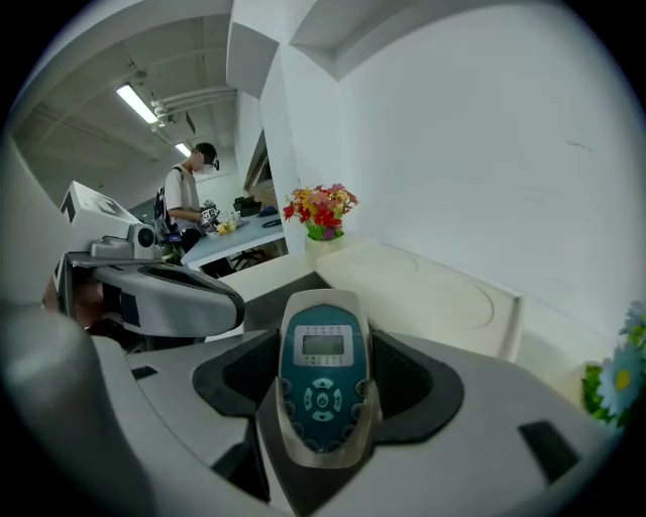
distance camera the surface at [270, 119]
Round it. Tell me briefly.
I'd estimate 0.49 metres.

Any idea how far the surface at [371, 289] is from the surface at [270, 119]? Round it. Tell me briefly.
The distance is about 0.75 metres.

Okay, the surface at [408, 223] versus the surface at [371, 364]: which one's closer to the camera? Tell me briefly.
The surface at [371, 364], I think.

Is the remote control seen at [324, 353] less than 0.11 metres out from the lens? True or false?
true

